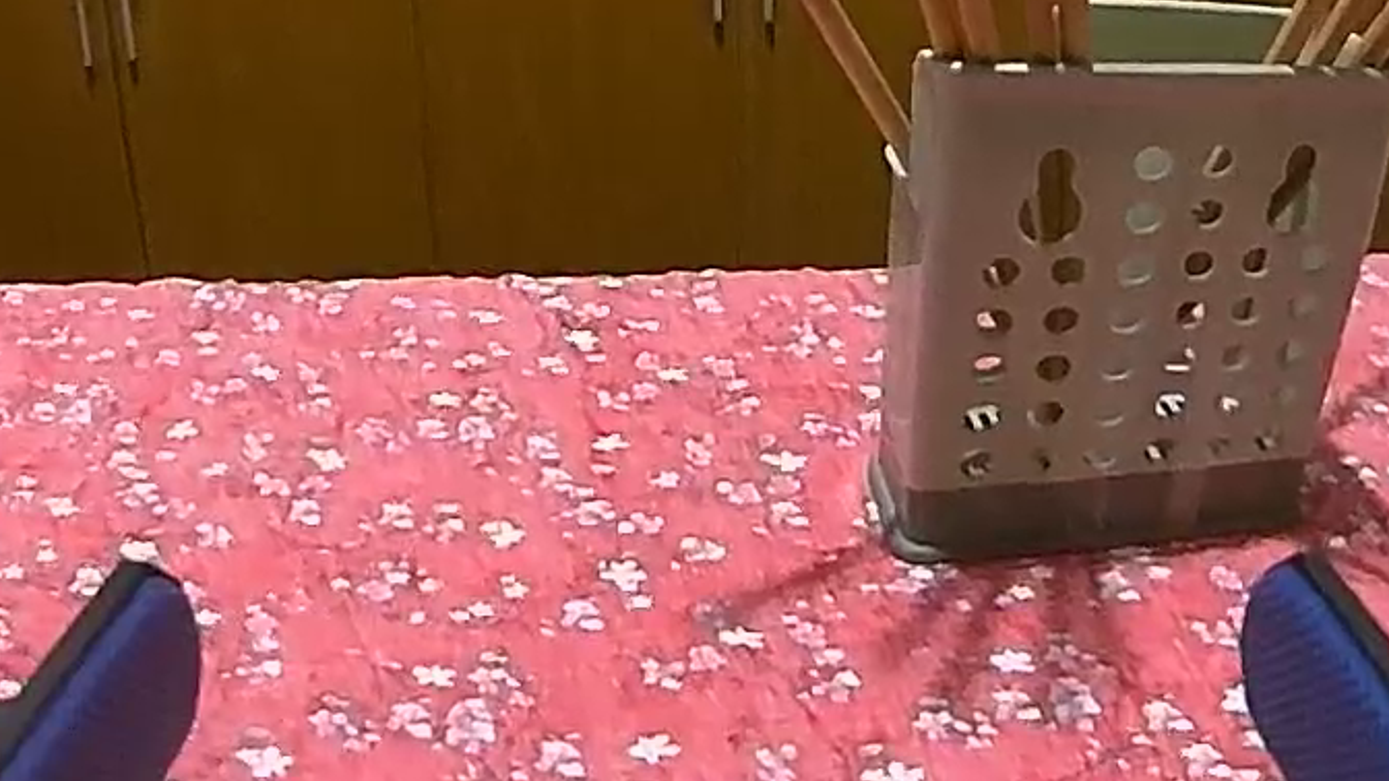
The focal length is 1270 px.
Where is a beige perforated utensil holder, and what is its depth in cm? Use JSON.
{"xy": [1125, 251], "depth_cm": 31.1}
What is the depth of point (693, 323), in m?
0.47
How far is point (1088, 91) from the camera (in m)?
0.29
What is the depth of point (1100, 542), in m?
0.35
